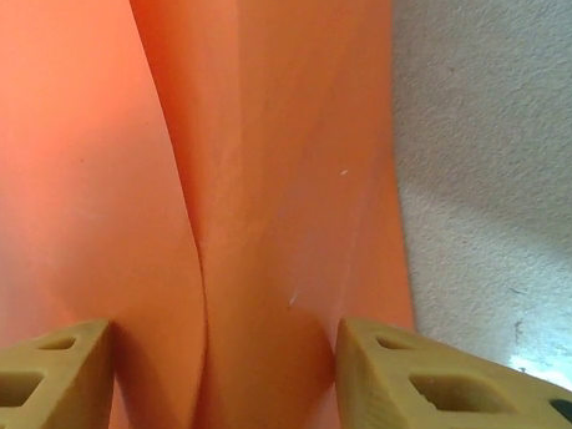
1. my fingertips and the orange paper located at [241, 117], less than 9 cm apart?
Yes.
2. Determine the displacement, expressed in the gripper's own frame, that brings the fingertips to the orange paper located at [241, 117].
Right: 0.2 cm, then up: 4.2 cm, then forward: 1.0 cm.
